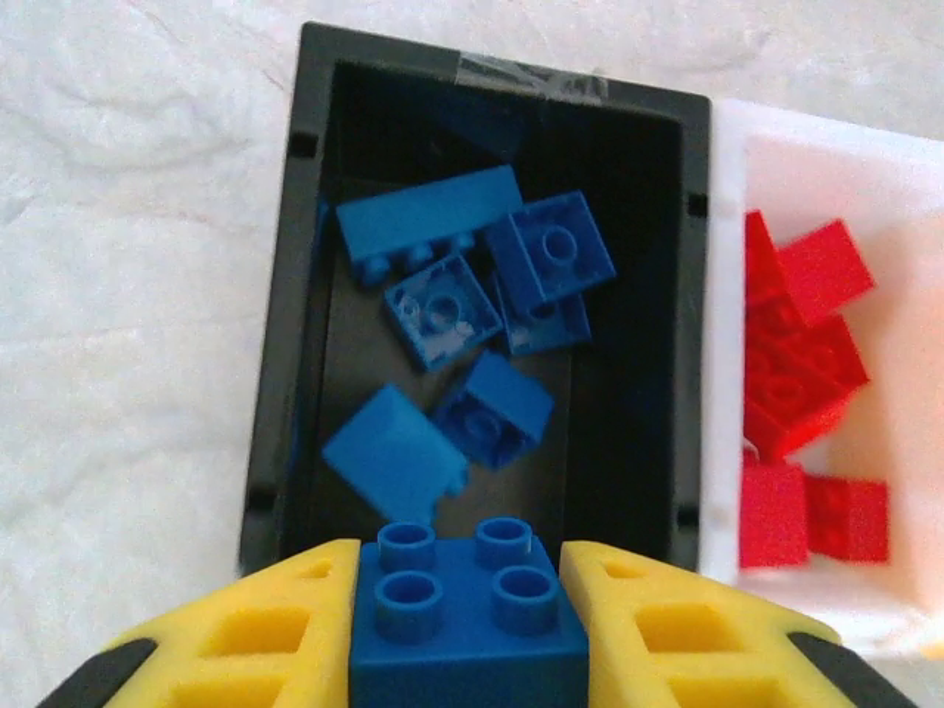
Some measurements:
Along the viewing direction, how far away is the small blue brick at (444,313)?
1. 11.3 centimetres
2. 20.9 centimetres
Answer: 2
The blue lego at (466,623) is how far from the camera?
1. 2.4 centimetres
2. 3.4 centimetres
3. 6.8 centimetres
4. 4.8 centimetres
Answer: 3
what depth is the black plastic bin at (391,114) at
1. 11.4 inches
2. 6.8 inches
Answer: 2
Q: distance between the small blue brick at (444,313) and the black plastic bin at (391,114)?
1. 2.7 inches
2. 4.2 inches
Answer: 1
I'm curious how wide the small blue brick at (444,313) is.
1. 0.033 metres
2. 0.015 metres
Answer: 1
